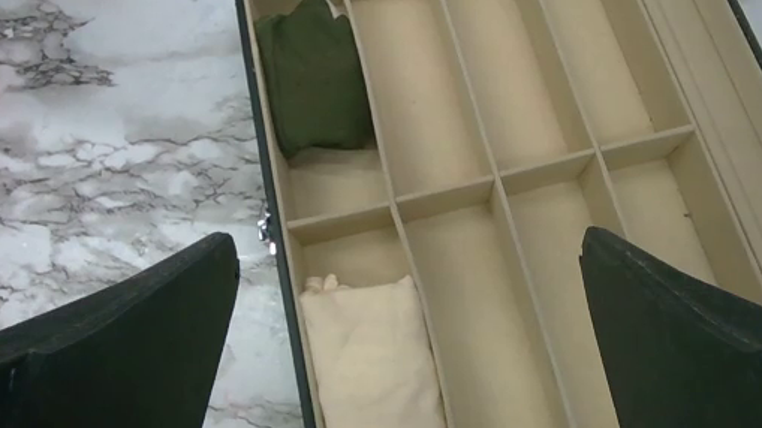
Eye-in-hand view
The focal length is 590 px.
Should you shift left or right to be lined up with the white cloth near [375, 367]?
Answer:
Left
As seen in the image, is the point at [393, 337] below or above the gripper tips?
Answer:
Below
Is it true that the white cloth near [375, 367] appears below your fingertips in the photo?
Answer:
Yes
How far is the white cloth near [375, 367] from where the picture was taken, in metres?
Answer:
About 0.284 meters
